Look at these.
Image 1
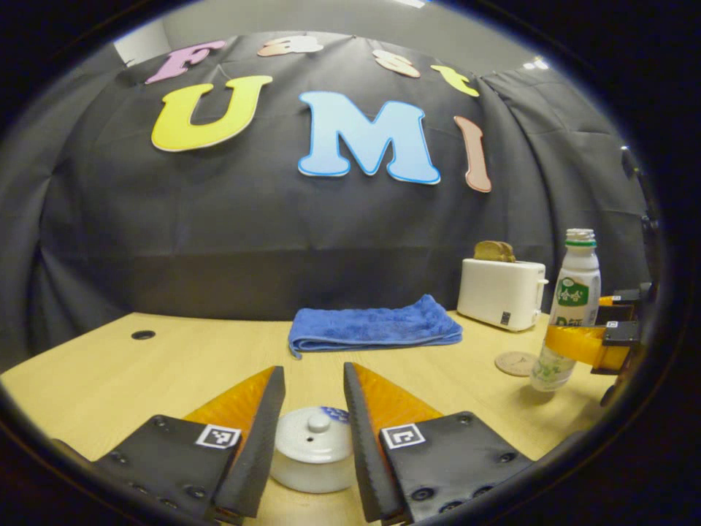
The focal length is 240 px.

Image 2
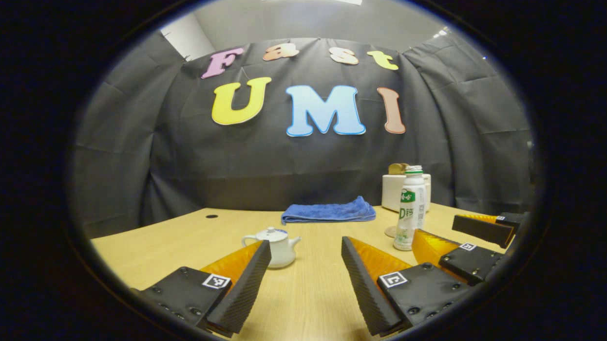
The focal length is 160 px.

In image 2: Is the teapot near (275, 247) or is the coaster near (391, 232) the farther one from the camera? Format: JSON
{"value": "coaster"}
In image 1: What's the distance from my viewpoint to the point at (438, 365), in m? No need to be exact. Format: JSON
{"value_m": 0.33}
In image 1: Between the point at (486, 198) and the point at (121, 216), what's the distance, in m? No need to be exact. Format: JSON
{"value_m": 1.07}
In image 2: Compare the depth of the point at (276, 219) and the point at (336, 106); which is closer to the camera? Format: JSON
{"value": "point at (276, 219)"}
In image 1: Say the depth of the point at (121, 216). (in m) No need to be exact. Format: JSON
{"value_m": 0.36}
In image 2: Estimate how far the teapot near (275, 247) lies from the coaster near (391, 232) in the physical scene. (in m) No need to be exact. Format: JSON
{"value_m": 0.33}
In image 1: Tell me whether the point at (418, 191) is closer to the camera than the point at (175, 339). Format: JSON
{"value": false}
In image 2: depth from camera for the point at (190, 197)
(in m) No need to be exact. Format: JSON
{"value_m": 0.70}
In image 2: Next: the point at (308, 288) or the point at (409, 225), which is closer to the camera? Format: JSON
{"value": "point at (308, 288)"}
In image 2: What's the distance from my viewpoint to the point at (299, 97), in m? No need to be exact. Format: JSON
{"value_m": 0.71}
